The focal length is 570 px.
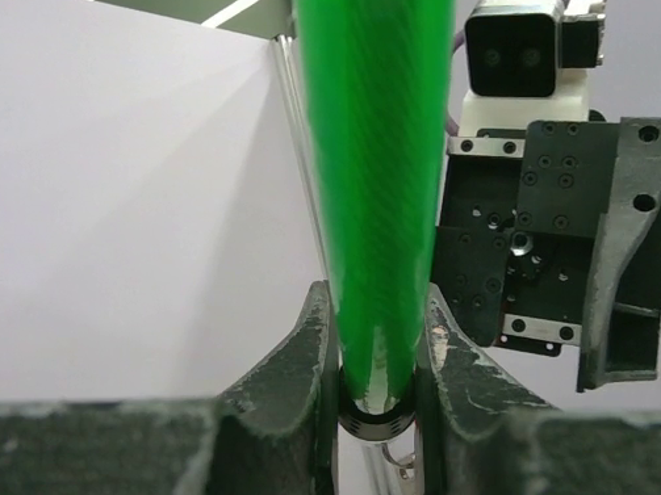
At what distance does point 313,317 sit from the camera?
118 mm

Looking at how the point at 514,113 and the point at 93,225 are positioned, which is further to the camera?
the point at 93,225

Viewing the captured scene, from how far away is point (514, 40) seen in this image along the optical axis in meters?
0.248

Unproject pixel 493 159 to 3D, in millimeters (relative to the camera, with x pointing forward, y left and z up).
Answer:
(259, -77, 41)

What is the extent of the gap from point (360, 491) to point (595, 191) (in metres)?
0.984

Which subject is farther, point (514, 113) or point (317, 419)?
point (514, 113)

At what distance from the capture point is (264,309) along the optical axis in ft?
3.285

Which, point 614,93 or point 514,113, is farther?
point 614,93

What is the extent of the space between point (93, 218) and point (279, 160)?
1.215 feet

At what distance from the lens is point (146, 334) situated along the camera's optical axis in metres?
0.839

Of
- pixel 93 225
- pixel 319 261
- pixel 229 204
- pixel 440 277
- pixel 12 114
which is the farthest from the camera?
pixel 319 261

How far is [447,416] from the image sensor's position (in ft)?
0.220

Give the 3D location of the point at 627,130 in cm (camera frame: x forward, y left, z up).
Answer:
(21.1, -11.7, 4.6)

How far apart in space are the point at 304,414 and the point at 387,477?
1.142 metres

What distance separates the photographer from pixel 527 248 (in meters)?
0.242

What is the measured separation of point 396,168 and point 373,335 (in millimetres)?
35

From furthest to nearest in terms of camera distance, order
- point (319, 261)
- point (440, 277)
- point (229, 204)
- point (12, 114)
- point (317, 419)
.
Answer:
1. point (319, 261)
2. point (229, 204)
3. point (12, 114)
4. point (440, 277)
5. point (317, 419)

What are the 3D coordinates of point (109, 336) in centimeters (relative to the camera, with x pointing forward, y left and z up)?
(79.8, 29.2, -11.9)

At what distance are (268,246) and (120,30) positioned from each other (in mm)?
412

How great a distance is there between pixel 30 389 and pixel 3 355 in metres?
0.052

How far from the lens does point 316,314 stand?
0.119 meters

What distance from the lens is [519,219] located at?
0.239 m

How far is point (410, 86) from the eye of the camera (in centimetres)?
5.7
